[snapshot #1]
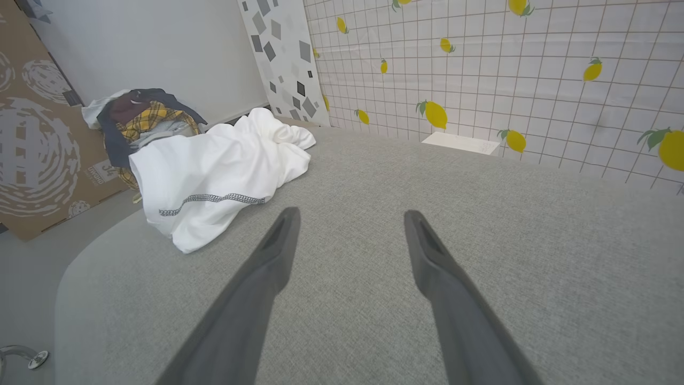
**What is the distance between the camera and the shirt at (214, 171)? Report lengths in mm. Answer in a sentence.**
It's 306 millimetres away.

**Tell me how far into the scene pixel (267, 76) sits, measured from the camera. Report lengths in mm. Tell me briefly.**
Looks like 1443 millimetres.

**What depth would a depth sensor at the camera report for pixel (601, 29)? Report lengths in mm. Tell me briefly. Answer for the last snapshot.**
Maybe 500 millimetres.

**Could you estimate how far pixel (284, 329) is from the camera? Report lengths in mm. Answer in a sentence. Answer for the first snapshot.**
Pixel (284, 329) sits about 180 millimetres away.

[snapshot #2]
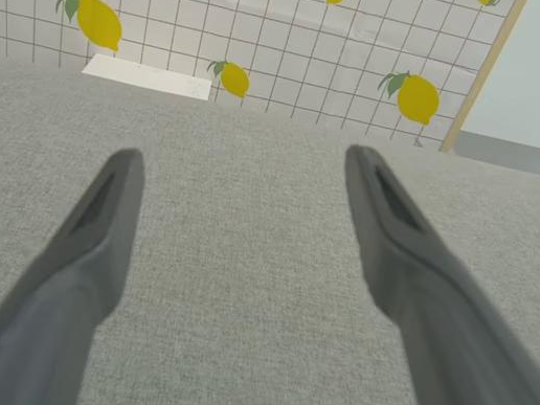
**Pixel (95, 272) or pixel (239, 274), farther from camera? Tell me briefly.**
Pixel (239, 274).

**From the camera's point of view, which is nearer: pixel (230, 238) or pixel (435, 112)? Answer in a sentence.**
Pixel (230, 238) is the nearer one.

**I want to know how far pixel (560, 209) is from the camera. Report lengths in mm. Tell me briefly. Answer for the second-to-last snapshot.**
Roughly 228 millimetres.

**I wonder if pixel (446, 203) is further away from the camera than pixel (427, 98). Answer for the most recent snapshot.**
no

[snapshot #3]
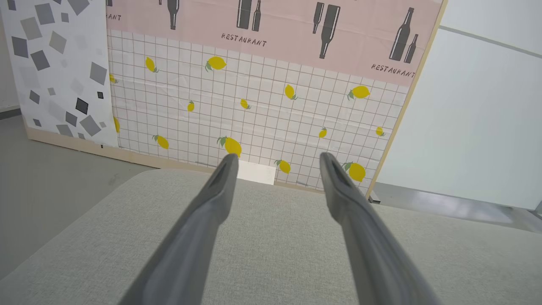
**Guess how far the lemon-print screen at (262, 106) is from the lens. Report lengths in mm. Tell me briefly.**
Depth: 861 millimetres.

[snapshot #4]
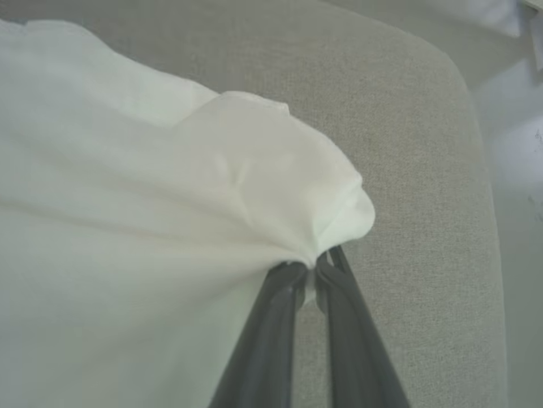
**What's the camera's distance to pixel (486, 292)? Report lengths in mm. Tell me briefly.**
232 millimetres.

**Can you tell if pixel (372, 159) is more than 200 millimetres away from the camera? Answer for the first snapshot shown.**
yes

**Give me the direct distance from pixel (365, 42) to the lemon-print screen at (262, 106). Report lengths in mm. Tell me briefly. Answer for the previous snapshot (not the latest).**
442 millimetres

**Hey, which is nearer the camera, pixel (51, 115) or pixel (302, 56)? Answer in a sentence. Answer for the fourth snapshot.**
That's pixel (51, 115).

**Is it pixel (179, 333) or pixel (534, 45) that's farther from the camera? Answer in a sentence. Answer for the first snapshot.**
It would be pixel (534, 45).

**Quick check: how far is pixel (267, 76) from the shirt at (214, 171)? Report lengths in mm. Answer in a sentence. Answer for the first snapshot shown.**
I'd say 1322 millimetres.

